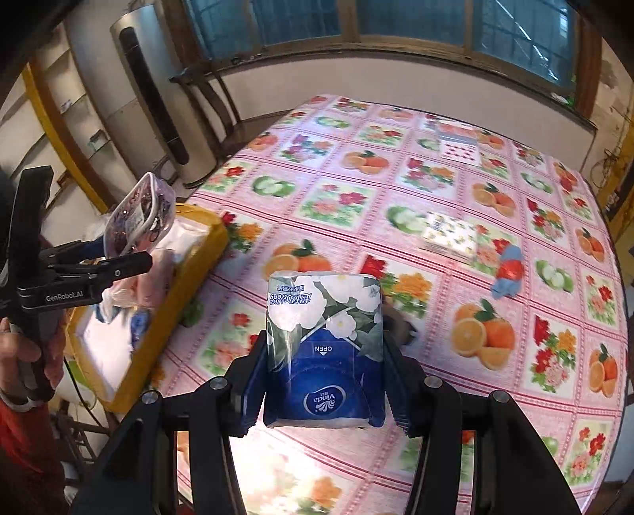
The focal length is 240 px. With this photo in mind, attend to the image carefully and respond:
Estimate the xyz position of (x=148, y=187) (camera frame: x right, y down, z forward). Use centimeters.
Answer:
(-16.1, -7.8, 17.2)

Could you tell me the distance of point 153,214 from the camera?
0.164 metres

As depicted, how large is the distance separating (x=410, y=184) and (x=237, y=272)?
0.299 metres

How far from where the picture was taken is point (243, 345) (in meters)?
0.261

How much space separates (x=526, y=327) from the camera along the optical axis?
0.218 meters

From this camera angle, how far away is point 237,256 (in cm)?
33.1

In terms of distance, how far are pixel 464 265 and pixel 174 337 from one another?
1.277ft

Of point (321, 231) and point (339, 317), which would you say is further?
point (321, 231)

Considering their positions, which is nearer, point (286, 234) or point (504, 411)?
point (504, 411)

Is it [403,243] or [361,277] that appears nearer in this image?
[361,277]

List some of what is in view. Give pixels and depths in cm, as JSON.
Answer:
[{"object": "flowered tablecloth", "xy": [456, 190], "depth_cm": 34.6}, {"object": "white tissue pack", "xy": [450, 236], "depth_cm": 26.9}, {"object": "box", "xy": [194, 277], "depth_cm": 28.5}]

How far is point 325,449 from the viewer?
0.191 meters

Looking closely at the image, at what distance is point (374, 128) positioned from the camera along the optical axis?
48.2cm

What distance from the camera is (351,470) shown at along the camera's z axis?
0.175m

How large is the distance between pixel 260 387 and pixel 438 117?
2.241 ft

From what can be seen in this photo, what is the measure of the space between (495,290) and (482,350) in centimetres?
7.9

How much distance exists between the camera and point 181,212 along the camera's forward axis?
0.359 m

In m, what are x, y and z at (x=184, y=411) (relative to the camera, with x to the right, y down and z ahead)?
(-0.047, 0.046, 0.062)
